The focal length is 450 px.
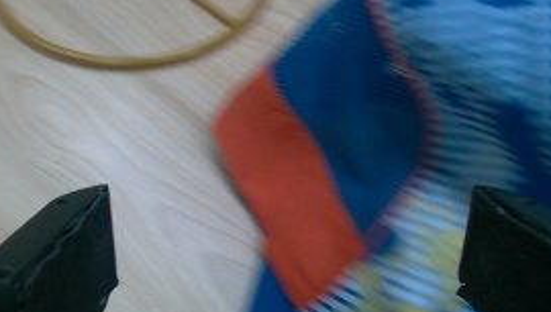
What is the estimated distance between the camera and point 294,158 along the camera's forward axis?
0.568 feet

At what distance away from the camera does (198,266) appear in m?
0.174

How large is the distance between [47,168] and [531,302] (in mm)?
179

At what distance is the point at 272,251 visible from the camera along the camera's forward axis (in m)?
0.174

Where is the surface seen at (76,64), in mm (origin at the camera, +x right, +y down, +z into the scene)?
(-97, -45, 212)

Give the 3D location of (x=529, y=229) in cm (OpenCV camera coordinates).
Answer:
(4.2, 1.2, 7.5)

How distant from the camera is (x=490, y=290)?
0.083 metres

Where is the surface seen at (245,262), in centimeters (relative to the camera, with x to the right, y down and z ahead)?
(-1.2, 4.3, 17.8)

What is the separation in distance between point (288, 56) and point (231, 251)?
80 millimetres

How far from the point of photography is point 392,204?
152mm

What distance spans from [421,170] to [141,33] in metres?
0.155

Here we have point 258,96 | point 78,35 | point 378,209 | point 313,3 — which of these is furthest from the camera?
point 313,3

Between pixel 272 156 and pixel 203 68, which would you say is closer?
pixel 272 156

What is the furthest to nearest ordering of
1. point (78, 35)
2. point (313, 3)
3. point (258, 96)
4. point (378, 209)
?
point (313, 3), point (78, 35), point (258, 96), point (378, 209)

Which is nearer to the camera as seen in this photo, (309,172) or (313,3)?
(309,172)

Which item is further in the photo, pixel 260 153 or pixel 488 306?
pixel 260 153

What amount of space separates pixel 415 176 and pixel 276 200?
54 millimetres

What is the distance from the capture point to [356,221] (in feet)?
0.517

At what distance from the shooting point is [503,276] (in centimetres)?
8.0

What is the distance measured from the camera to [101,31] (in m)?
0.224

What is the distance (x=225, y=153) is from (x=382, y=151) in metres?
0.065

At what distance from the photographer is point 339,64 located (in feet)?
0.507

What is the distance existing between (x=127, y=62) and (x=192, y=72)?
0.032 meters
